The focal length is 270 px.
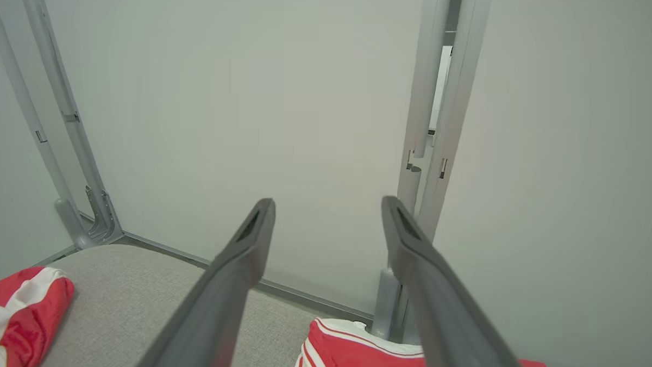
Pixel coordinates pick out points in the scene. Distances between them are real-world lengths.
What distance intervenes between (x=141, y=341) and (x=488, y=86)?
547mm

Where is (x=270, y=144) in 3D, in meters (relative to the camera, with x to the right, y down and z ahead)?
(-0.116, -0.083, 0.569)

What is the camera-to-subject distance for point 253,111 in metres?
0.555

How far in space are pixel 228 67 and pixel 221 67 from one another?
0.056 ft

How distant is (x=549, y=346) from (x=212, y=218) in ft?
2.576

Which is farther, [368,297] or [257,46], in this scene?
[368,297]

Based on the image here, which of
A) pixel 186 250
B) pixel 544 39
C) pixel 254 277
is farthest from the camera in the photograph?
pixel 186 250

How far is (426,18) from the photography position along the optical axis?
15.20 inches

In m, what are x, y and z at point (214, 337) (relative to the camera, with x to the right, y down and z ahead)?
(-0.025, 0.035, 0.060)

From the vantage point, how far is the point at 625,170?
13.85 inches

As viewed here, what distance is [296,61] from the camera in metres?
0.483

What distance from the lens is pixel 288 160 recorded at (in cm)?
56.9

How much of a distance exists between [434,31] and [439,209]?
280mm

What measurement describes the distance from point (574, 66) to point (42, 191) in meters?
1.279

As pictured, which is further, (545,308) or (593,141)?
(545,308)

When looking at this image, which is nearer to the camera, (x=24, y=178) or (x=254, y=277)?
(x=254, y=277)

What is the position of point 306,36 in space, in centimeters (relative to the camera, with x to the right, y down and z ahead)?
(-3.2, -25.3, 46.0)

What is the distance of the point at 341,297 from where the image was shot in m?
0.656

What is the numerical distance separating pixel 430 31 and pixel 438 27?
0.038 ft

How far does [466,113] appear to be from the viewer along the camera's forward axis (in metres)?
0.402

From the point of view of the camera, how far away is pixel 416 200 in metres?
0.488

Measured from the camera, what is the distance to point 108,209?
0.923 m

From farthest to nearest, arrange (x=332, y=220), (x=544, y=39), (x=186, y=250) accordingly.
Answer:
(x=186, y=250) → (x=332, y=220) → (x=544, y=39)
